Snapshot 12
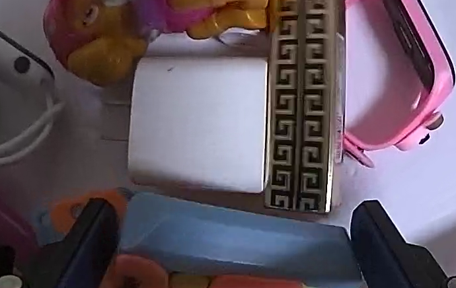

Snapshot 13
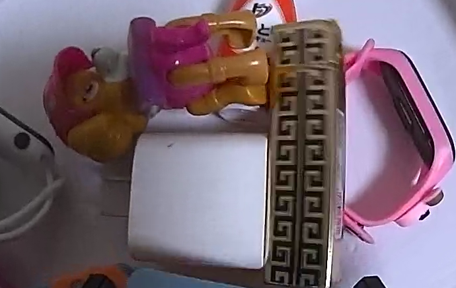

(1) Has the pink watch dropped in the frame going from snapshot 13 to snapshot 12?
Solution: no
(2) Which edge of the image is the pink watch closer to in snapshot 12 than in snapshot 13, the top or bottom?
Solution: top
